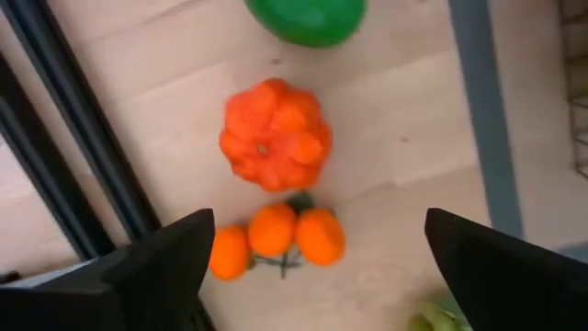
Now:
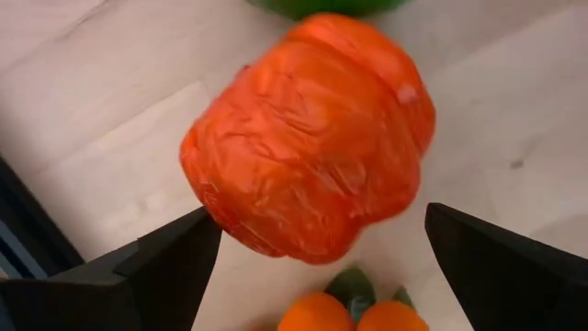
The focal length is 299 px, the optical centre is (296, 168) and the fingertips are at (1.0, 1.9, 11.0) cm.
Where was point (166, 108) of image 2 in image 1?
[203, 74]
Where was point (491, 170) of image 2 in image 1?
[390, 141]
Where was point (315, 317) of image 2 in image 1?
[276, 214]
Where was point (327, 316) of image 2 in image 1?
[283, 212]
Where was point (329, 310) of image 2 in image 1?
[285, 212]
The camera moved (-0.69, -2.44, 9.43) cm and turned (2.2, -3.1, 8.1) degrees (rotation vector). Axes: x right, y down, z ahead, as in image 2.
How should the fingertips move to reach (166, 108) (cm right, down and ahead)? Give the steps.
Match in image 1: (203, 74)
Lens distortion: small
Without the rotation = (203, 74) rotated by (-2.2, 3.1, -8.1) degrees = (210, 100)
Disparity in x = 210 − 166 = 44 px
Pixels from centre = 210 − 296 = -86 px
Depth = (focal length × move right − pixels from centre × move ahead) / disparity = (299 × (-0.69) − (-86) × 9.43) / 44 = (-206.31 − (-810.98)) / 44 = 604.67 / 44 = 13.7 cm
Right of the camera = (x − centre x) × depth / focal length = (166 − 296) × 13.7 / 299 = -6.0 cm
Down from the camera = (y − centre y) × depth / focal length = (108 − 168) × 13.7 / 299 = -2.7 cm
From the fingertips = (right, down, depth) − fingertips = (-6.0, -2.7, 13.7) − (1.0, 1.9, 11.0) = (-7.0, -4.6, 2.7) cm
Would the fingertips close on that exact spot? no
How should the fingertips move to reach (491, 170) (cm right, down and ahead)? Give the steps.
Match in image 1: (390, 141)
Lens distortion: small
Without the rotation = (390, 141) rotated by (-2.2, 3.1, -8.1) degrees = (404, 138)
Disparity in x = 404 − 491 = -87 px
Pixels from centre = 404 − 296 = 108 px
Depth = (focal length × move right − pixels from centre × move ahead) / disparity = (299 × (-0.69) − 108 × 9.43) / (-87) = (-206.31 − 1018.44) / (-87) = -1224.75 / (-87) = 14.1 cm
Right of the camera ≈ 9.4 cm
Down from the camera ≈ 0.1 cm
From the fingertips = (right, down, depth) − fingertips = (9.4, 0.1, 14.1) − (1.0, 1.9, 11.0) = (8.4, -1.8, 3.1) cm
Would the fingertips close on that exact spot? no
